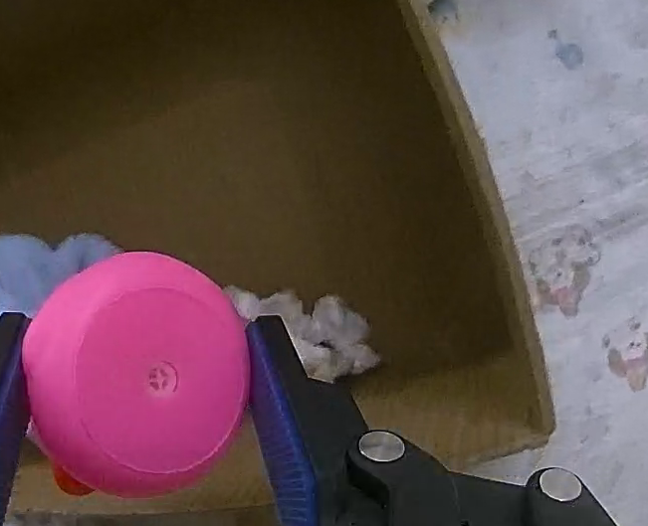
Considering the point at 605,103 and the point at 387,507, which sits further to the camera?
the point at 605,103

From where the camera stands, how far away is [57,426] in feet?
0.308

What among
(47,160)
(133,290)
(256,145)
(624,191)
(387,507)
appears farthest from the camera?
(47,160)

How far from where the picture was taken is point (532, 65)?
23.6 centimetres

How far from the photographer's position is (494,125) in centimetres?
23.8

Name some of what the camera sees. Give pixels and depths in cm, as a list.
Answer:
- cream scrunchie (323, 334): 22.5 cm
- open cardboard box (439, 44): 13.1 cm
- light blue fluffy scrunchie (15, 273): 22.3 cm
- pink round soft toy (138, 383): 10.0 cm

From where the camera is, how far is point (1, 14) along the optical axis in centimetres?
19.4

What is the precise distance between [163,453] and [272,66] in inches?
7.11

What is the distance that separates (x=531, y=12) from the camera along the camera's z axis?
23.8 cm

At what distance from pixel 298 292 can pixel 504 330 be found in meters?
0.083

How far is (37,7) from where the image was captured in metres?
0.199

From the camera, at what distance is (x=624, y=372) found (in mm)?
198

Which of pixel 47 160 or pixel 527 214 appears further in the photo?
pixel 47 160

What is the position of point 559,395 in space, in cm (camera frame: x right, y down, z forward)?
(8.6, 4.8, 20.4)

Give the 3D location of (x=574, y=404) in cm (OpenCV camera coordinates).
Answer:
(9.1, 5.0, 20.0)

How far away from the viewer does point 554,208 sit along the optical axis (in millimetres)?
227

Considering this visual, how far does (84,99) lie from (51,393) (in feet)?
0.680

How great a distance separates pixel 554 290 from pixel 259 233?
12.2 cm
